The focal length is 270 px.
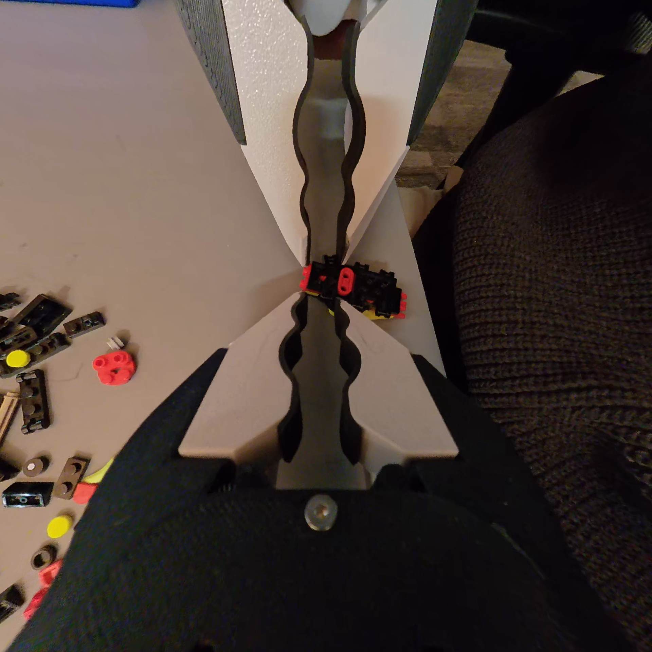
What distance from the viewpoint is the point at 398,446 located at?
0.215ft

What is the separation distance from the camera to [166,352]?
0.481ft

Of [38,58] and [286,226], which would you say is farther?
[38,58]

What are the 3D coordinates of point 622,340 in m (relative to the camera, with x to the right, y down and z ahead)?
(0.115, 0.006, 0.106)

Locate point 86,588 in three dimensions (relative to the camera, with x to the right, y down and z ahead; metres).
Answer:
(-0.039, 0.042, 0.044)

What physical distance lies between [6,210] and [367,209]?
197 millimetres

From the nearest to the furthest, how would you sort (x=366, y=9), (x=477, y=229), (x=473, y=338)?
(x=366, y=9), (x=473, y=338), (x=477, y=229)

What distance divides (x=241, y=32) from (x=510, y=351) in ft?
0.484

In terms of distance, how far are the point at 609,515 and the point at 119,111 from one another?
0.333 m

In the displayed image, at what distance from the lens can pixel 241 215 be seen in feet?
0.570

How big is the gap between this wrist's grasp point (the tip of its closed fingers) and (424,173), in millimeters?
1214

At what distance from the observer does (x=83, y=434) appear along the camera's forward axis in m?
0.132

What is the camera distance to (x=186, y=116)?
0.185 meters

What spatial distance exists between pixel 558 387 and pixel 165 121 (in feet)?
0.856

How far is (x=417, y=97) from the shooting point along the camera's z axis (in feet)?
0.334

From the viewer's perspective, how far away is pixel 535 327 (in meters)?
0.114

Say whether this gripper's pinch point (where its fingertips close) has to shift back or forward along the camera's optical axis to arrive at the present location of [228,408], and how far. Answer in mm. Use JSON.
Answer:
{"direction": "back", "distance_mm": 78}

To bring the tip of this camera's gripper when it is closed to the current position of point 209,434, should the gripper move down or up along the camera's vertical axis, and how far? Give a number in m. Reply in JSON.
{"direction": "down", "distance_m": 0.041}

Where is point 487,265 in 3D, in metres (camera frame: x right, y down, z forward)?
(0.082, -0.031, 0.138)

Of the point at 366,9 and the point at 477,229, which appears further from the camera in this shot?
the point at 477,229

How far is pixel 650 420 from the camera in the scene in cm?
8.4

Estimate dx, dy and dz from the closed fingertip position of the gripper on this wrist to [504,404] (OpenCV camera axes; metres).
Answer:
(0.073, 0.047, -0.040)

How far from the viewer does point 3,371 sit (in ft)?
0.422

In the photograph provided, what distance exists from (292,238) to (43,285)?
0.443ft

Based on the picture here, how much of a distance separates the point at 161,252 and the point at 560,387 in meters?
0.202

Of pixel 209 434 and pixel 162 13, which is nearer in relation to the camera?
pixel 209 434

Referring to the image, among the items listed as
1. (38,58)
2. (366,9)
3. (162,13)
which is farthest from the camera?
(162,13)
